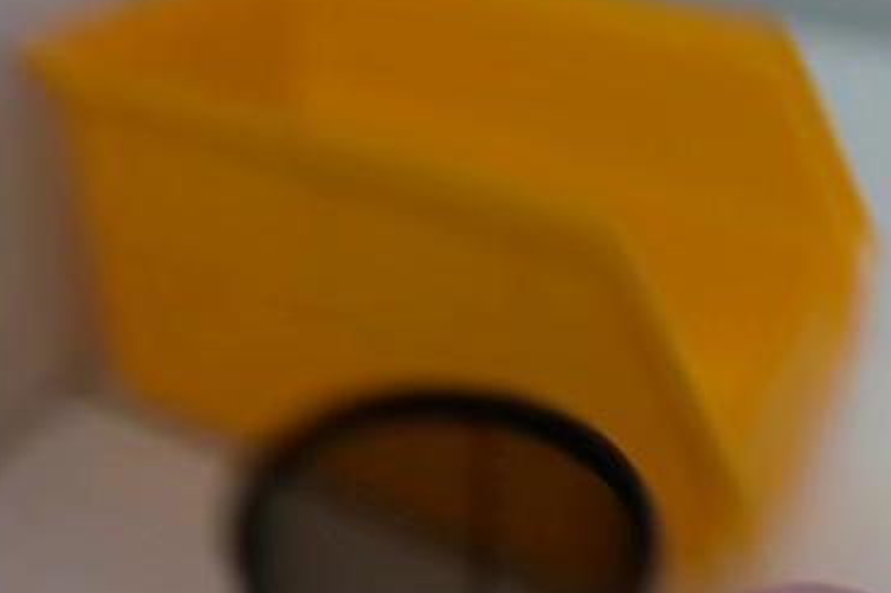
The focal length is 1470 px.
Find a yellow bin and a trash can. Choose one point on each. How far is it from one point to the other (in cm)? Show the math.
Yellow bin: pixel (378, 165), depth ≈ 38.1 cm
Trash can: pixel (439, 536), depth ≈ 32.9 cm
Offset across the image ≈ 8.2 cm
Depth offset = 38.1 - 32.9 = 5.2 cm
Distance = √(offset across the image² + depth offset²) = √(8.2² + 5.2²) = 9.7 cm
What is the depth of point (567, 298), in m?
0.368
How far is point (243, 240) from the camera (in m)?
0.420
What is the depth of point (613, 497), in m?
0.300
